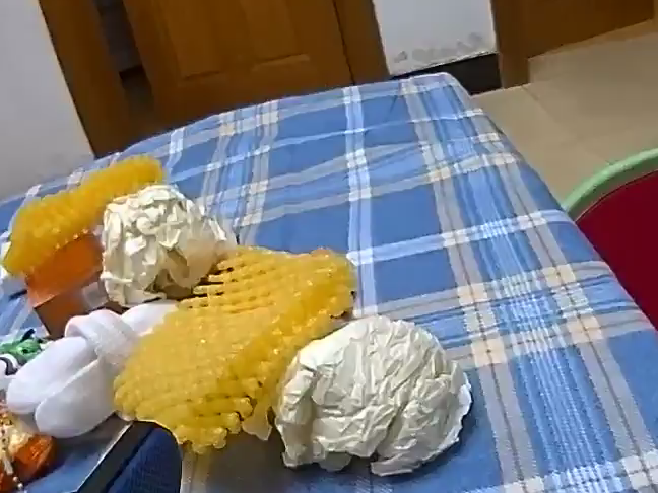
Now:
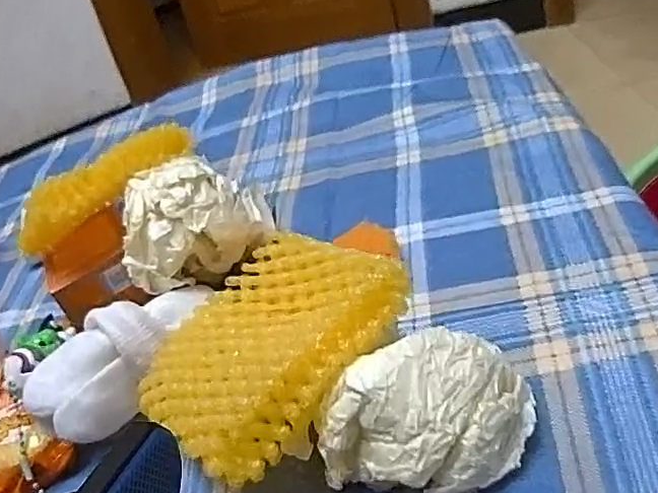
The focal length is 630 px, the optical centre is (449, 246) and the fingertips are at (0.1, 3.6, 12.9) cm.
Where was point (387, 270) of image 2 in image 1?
[335, 266]
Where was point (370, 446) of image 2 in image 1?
[321, 422]
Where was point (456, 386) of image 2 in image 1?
[396, 365]
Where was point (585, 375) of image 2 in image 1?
[517, 366]
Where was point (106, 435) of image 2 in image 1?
[85, 431]
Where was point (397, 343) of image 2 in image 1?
[343, 328]
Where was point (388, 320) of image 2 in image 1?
[336, 310]
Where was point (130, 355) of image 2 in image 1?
[107, 357]
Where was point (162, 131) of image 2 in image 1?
[137, 163]
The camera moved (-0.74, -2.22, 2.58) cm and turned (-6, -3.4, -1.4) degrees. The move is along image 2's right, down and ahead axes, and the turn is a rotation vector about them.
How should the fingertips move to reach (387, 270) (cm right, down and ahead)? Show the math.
Same point in image 1: (335, 266)
Lens distortion: small
Corrected for the turn = (335, 266) rotated by (6, 3.4, 1.4) degrees = (373, 198)
Shift in y = 198 − 270 = -72 px
Pixels from centre = 198 − 246 = -48 px
Depth = (focal length × move down − pixels from centre × move ahead) / shift = (630 × (-2.22) − (-48) × 2.58) / (-72) = (-1398.6 − (-123.84)) / (-72) = -1274.76 / (-72) = 17.7 cm
Right of the camera = (x − centre x) × depth / focal length = (387 − 449) × 17.7 / 630 = -1.7 cm
Down from the camera = (y − centre y) × depth / focal length = (270 − 246) × 17.7 / 630 = 0.7 cm
Offset = (right, down, depth) − fingertips = (-1.7, 0.7, 17.7) − (0.1, 3.6, 12.9) = (-1.8, -2.9, 4.8) cm
Between the fingers? no
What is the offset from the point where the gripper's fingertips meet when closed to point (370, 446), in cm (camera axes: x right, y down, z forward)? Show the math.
Same point in image 1: (321, 422)
Lens distortion: small
Corrected for the turn = (321, 422) rotated by (6, 3.4, 1.4) degrees = (359, 349)
Shift in y = 349 − 446 = -97 px
Pixels from centre = 349 − 246 = 103 px
Depth = (focal length × move down − pixels from centre × move ahead) / shift = (630 × (-2.22) − 103 × 2.58) / (-97) = (-1398.6 − 265.74) / (-97) = -1664.34 / (-97) = 17.2 cm
Right of the camera ≈ -2.2 cm
Down from the camera ≈ 5.7 cm
Offset = (right, down, depth) − fingertips = (-2.2, 5.7, 17.2) − (0.1, 3.6, 12.9) = (-2.3, 2.1, 4.3) cm
Between the fingers? no
